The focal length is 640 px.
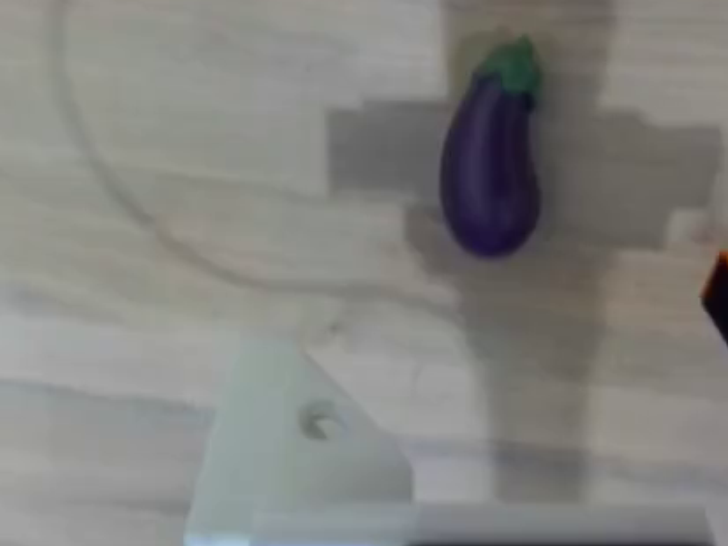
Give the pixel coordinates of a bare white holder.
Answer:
(300,462)

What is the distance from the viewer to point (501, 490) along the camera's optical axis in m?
0.368

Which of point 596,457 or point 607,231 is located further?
point 596,457

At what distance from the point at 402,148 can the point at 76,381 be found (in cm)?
22.4

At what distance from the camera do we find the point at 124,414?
0.374m

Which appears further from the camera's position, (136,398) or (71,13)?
(136,398)

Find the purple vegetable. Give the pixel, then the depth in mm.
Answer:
(492, 150), 269 mm

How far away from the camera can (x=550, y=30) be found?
0.953 ft

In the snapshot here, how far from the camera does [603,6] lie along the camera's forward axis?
28.5cm

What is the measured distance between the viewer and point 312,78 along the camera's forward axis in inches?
12.14

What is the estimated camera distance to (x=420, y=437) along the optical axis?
36.1 cm

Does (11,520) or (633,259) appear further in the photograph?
(11,520)

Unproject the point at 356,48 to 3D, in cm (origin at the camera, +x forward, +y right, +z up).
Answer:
(30.2, -0.3, 10.5)

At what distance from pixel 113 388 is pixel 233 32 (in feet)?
0.670

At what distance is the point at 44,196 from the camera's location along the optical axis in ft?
1.117

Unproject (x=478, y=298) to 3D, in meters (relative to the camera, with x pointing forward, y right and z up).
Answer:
(0.332, 0.060, -0.013)

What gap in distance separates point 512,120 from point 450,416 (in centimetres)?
16.9

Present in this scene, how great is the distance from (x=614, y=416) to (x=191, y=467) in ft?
0.802

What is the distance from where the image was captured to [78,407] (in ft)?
1.233
